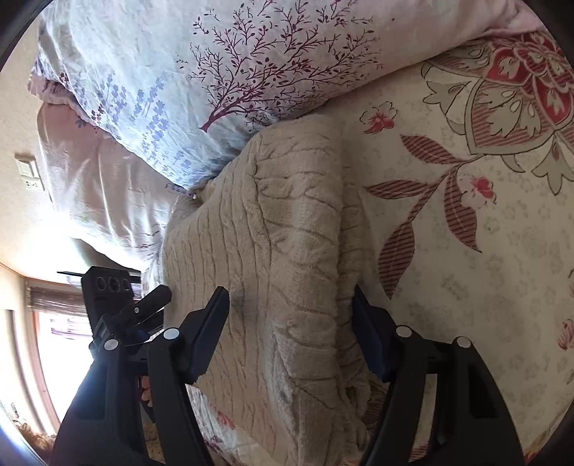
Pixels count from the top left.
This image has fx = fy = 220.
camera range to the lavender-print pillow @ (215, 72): 10.1 cm
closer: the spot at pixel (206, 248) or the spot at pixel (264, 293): The spot at pixel (264, 293)
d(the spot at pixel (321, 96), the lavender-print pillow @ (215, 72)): 6.7 cm
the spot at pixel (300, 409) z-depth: 7.2 cm
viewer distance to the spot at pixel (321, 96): 11.9 cm
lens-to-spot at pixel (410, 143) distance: 9.9 cm
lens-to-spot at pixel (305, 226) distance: 9.8 cm
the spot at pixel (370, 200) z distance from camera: 11.5 cm
